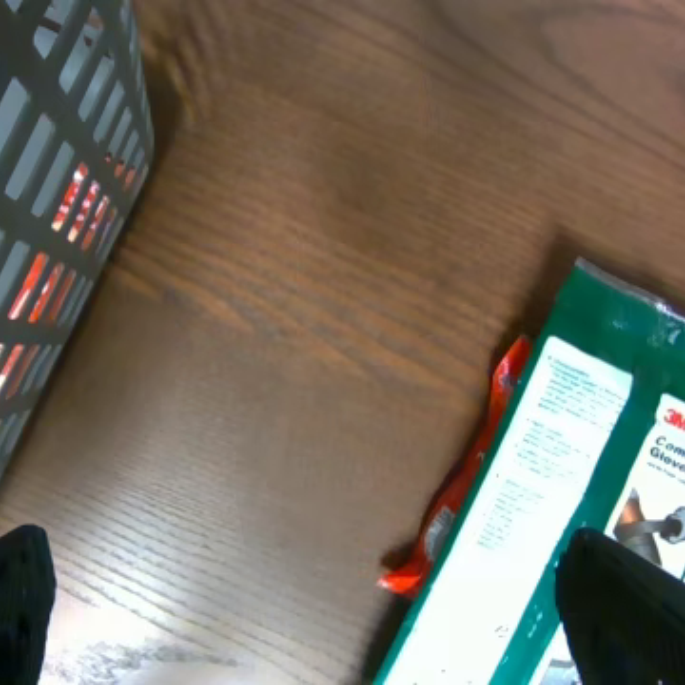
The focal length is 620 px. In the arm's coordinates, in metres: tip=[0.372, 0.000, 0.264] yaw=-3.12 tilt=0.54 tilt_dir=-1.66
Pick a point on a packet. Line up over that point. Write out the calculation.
Packet: pixel (649, 396)
Spot straight below the gripper: (266, 437)
Offset right in the image ≈ 0.204 m
Offset up in the image ≈ 0.027 m
Image right, in the arm's axes = (cos(yaw), sin(yaw)) = (cos(-3.12), sin(-3.12)) = (-1.000, -0.022)
Image up, in the arm's axes = (-sin(yaw), cos(yaw)) = (0.022, -1.000)
Move = offset right · image right + offset up · image up = 0.204 · (-1.000, -0.022) + 0.027 · (0.022, -1.000) = (-0.203, -0.031) m
Goal = tip + move = (0.372, 0.000) + (-0.203, -0.031) = (0.169, -0.031) m
Distance to move = √((-0.203)² + (-0.031)²) = 0.205 m
Lined up before the move (within 0.02 m)? 0.205 ≥ 0.02, so no
